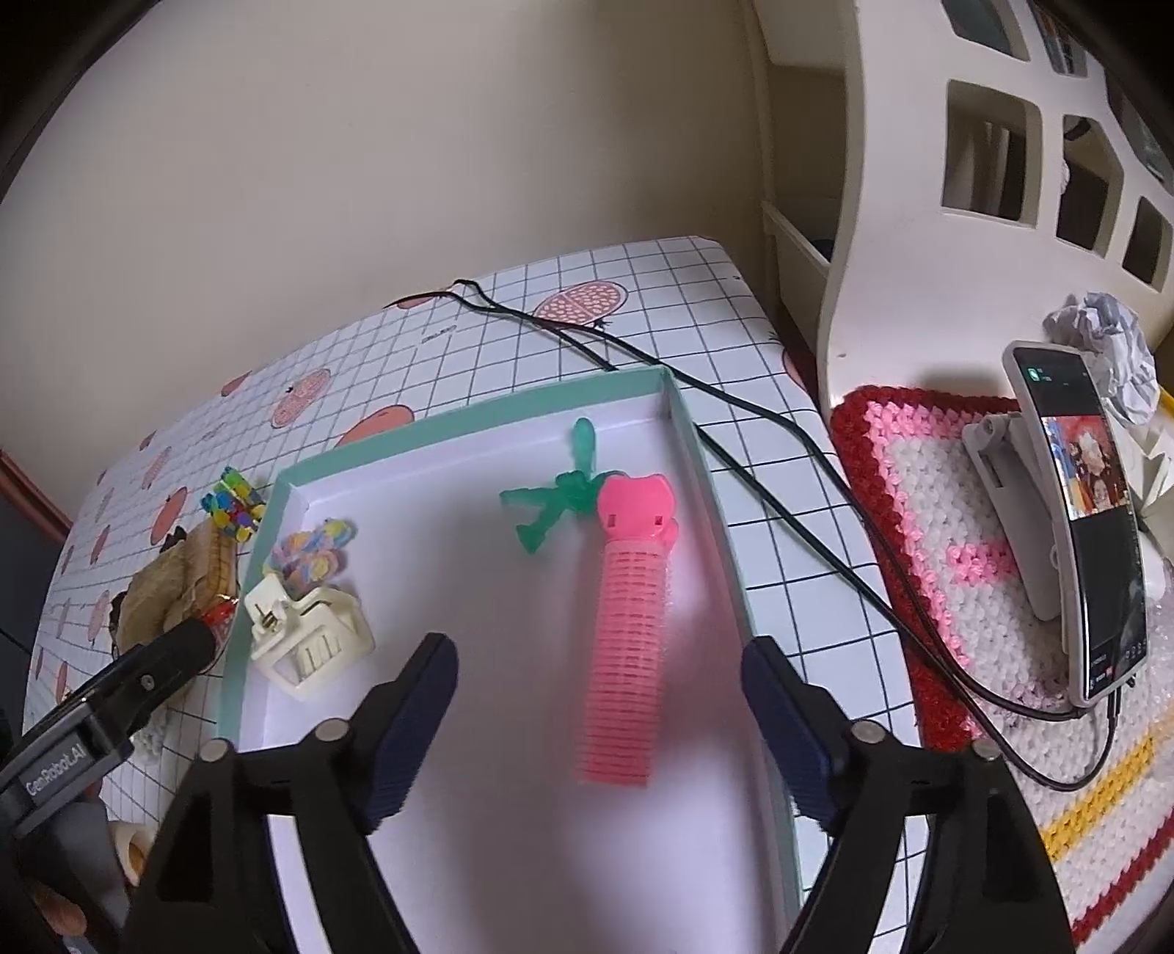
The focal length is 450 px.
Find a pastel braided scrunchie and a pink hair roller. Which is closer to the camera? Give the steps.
Pastel braided scrunchie: pixel (312, 555), depth: about 18.6 cm
Pink hair roller: pixel (632, 624), depth: about 13.8 cm
Comparison: 13.8 < 18.6
Closer to the camera: pink hair roller
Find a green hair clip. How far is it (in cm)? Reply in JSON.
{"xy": [558, 500], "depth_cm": 19.0}
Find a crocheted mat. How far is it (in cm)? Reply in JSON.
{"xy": [954, 529], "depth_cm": 16.2}
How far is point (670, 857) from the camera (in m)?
0.115
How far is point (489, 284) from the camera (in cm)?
34.8
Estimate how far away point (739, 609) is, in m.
0.134
